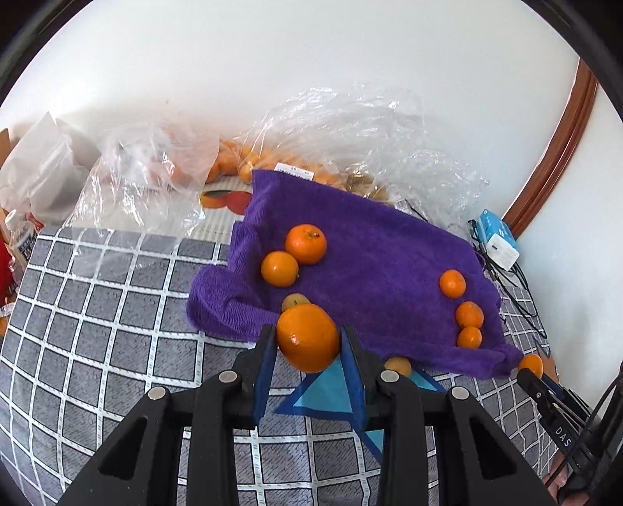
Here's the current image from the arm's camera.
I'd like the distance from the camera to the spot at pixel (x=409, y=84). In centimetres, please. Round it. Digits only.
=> 29
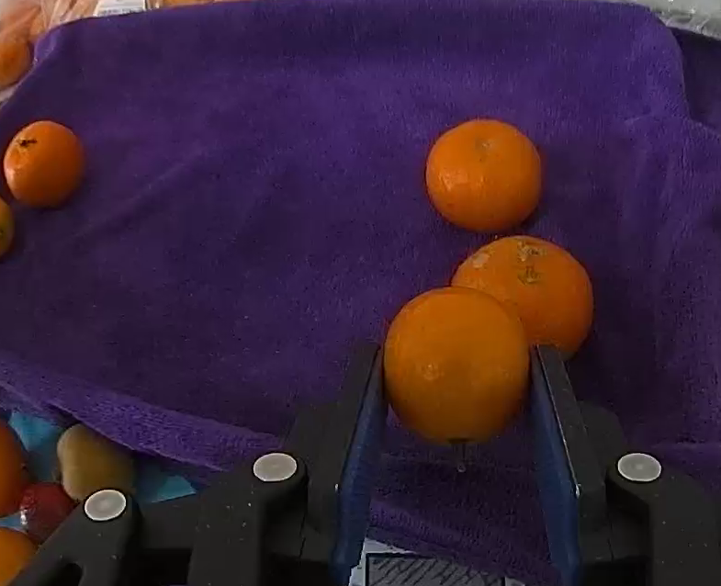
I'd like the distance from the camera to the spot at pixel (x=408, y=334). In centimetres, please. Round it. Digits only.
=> 11
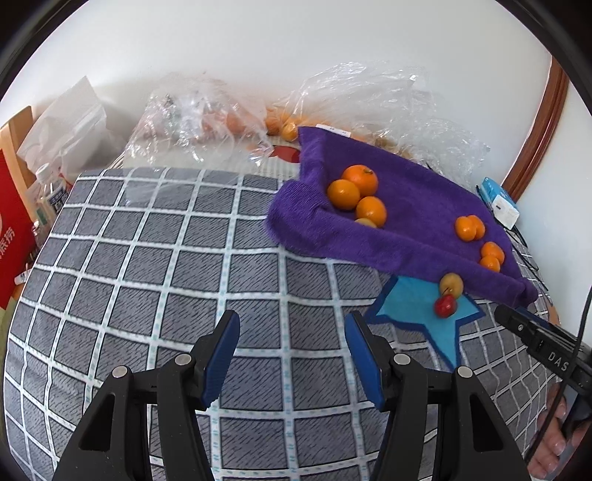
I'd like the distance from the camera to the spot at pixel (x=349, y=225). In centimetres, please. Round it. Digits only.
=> 17
